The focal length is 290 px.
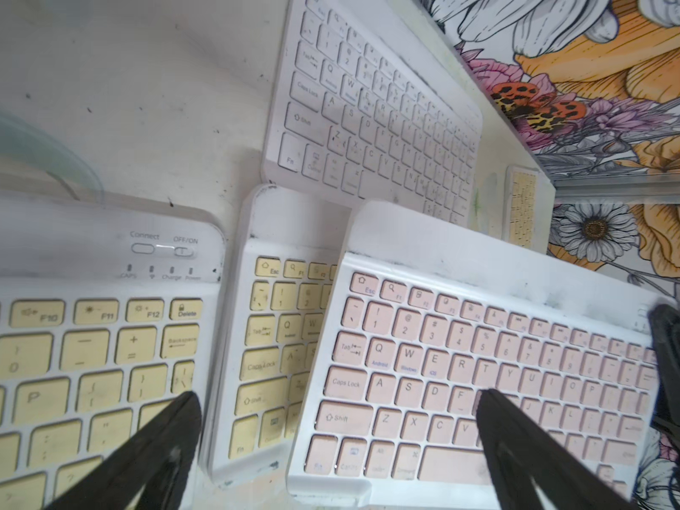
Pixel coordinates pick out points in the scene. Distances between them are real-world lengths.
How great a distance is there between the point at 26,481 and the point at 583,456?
29.9cm

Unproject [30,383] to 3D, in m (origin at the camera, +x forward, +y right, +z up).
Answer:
(0.108, -0.114, -0.044)

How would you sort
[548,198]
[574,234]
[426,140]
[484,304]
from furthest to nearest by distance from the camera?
[574,234], [548,198], [426,140], [484,304]

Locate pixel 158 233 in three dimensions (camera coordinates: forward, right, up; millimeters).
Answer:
(129, -81, 9)

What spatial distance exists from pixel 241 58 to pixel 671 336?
321 millimetres

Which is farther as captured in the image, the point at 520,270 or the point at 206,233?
the point at 520,270

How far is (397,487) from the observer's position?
6.20 inches

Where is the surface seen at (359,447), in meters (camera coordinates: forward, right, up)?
(0.150, 0.010, -0.093)

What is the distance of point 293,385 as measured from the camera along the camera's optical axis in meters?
0.17

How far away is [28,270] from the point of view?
4.08 inches

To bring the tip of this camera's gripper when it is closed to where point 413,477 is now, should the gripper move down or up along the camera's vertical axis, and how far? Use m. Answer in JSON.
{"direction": "down", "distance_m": 0.066}

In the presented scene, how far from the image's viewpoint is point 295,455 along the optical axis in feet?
0.46

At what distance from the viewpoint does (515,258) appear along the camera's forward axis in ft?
0.55

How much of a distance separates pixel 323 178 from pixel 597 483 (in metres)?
0.17

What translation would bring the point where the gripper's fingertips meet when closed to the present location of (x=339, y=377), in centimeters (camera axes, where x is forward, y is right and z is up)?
(4.7, -0.2, -0.9)

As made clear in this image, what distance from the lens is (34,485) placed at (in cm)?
11.2

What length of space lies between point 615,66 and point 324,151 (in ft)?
1.12

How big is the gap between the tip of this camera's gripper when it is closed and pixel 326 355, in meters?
0.05

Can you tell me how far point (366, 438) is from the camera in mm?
151

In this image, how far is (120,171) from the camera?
0.12 m

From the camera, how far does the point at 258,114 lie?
155 mm

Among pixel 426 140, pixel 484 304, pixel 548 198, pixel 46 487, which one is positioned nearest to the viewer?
pixel 46 487

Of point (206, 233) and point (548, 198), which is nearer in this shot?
point (206, 233)

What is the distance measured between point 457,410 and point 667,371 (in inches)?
6.68

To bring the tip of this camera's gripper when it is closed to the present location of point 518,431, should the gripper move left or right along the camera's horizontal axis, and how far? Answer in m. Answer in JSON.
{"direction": "right", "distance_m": 0.047}

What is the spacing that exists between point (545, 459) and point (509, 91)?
41.8 cm

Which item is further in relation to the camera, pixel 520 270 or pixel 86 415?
pixel 520 270
